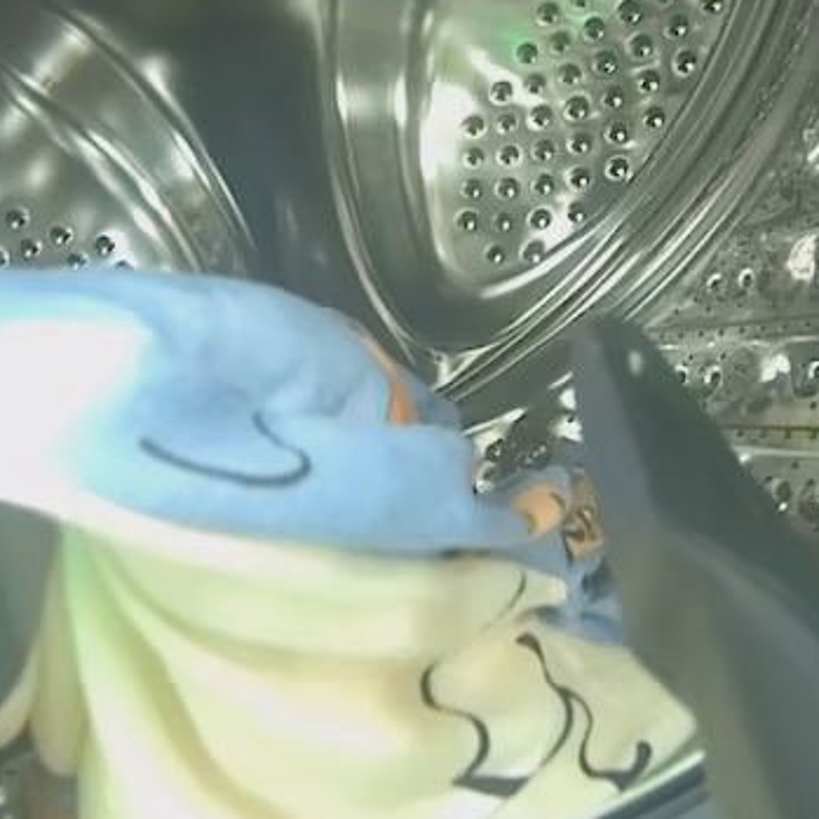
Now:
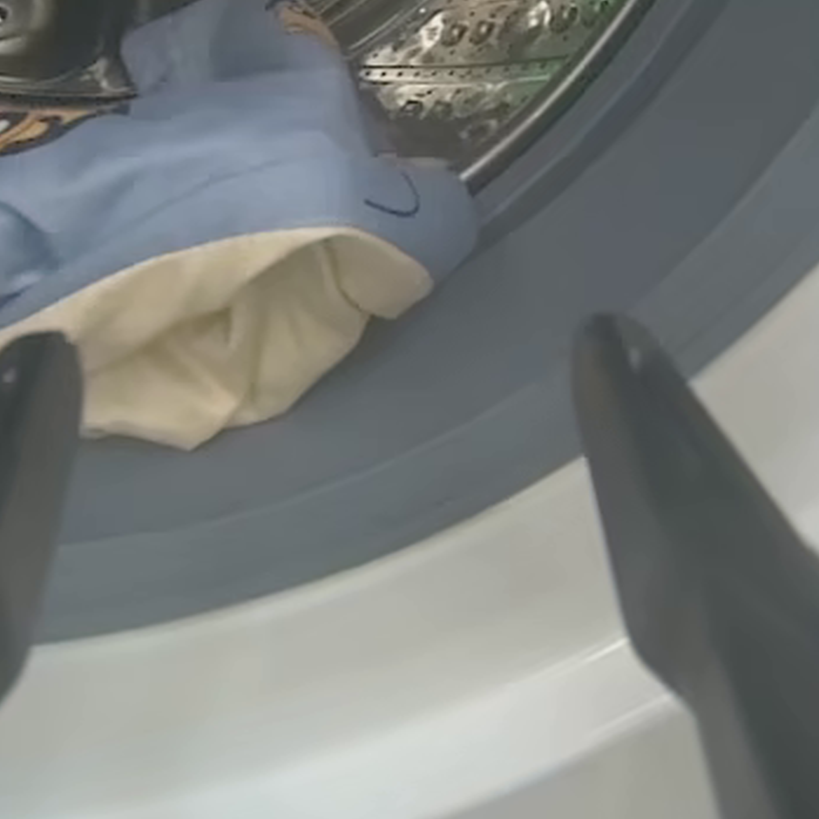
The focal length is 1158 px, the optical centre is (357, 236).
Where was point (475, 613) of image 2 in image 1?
out of view
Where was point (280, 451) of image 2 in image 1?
out of view
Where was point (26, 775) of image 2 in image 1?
out of view
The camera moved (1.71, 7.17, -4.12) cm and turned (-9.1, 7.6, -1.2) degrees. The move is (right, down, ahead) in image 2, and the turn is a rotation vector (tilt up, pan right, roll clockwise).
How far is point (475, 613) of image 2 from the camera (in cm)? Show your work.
Same point in image 1: out of view, so can't triangulate
Depth ≈ 26.8 cm
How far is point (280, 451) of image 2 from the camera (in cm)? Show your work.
Same point in image 1: out of view, so can't triangulate
Depth ≈ 23.6 cm
